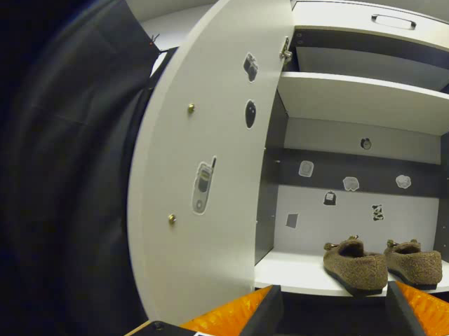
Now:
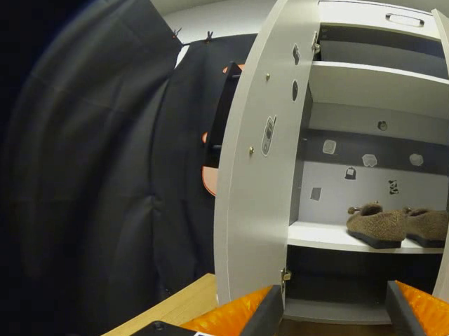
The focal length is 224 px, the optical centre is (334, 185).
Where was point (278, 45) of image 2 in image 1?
[211, 63]
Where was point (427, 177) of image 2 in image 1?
[415, 201]
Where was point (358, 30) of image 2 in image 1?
[339, 34]
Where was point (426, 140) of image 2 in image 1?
[414, 159]
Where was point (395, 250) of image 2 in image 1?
[376, 295]
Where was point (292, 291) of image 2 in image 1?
hidden
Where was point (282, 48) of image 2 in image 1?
[221, 65]
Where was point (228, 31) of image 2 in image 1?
hidden
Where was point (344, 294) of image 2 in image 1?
[323, 330]
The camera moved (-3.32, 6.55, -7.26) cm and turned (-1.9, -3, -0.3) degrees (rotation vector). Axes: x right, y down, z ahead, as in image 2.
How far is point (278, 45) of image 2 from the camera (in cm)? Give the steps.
Same point in image 1: (211, 63)
Lens distortion: too large to triangulate
Depth ≈ 23.0 cm
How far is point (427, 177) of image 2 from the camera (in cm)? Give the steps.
Same point in image 1: (415, 201)
Lens distortion: too large to triangulate
Depth ≈ 73.5 cm
